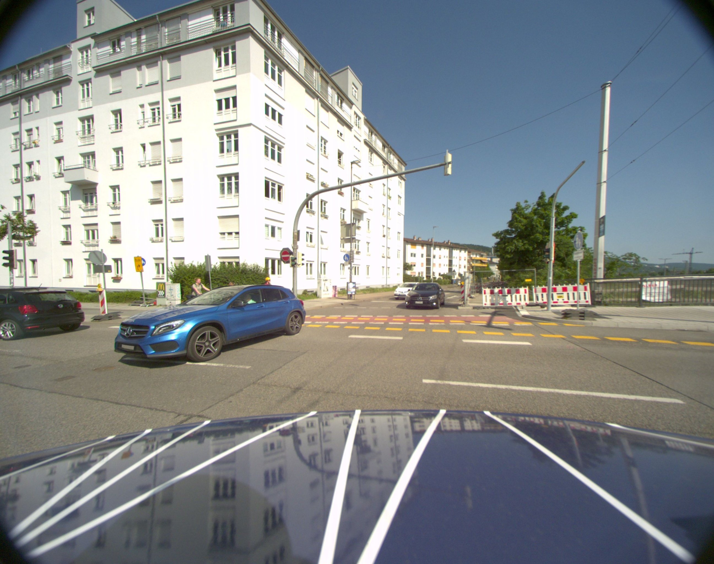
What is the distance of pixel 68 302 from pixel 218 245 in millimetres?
9667

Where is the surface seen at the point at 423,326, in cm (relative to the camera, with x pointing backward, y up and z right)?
(-921, -152, 238)

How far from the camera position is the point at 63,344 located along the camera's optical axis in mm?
7094

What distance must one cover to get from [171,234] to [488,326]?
21080 millimetres

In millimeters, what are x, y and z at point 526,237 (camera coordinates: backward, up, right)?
(-29248, 5526, 19601)

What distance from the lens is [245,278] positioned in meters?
15.6

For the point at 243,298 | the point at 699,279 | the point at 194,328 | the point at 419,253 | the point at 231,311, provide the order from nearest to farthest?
the point at 194,328
the point at 231,311
the point at 243,298
the point at 699,279
the point at 419,253

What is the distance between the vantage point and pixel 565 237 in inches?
941

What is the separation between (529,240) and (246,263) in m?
27.9

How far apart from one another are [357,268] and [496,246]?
16836mm

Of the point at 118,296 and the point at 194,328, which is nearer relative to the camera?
the point at 194,328

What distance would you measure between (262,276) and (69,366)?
1120 cm

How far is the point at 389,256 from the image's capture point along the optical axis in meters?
36.3

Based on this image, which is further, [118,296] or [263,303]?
[118,296]

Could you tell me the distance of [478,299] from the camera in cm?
2220

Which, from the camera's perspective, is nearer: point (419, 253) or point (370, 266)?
point (370, 266)

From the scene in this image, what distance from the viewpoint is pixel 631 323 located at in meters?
8.60

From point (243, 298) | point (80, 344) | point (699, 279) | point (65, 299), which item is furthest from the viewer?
point (699, 279)

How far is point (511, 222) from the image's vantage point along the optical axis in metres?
27.4

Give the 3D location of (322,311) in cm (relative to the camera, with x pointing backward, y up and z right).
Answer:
(-1352, -146, -191)

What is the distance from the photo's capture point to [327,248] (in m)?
23.6

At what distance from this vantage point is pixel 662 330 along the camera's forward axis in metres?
7.50

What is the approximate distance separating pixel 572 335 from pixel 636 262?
17003 mm
